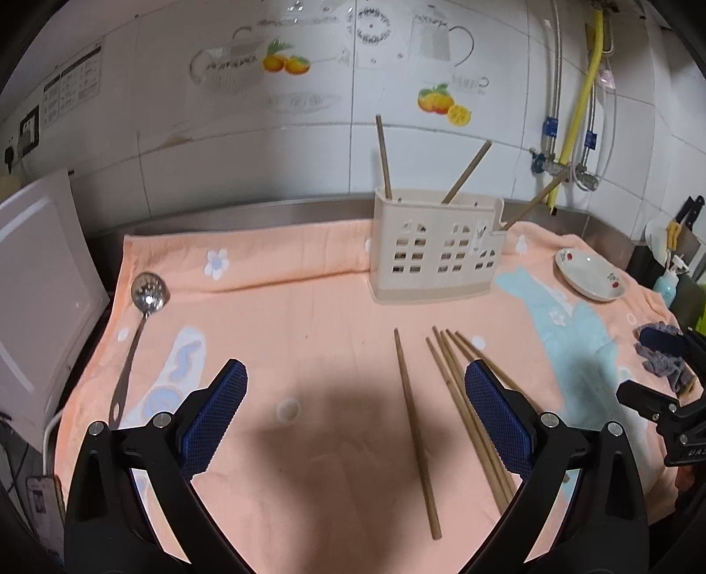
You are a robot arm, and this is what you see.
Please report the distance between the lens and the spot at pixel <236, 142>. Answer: 318 mm.
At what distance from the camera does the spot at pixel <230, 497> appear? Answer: 151 mm.
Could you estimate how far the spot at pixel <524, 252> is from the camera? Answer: 492 mm.
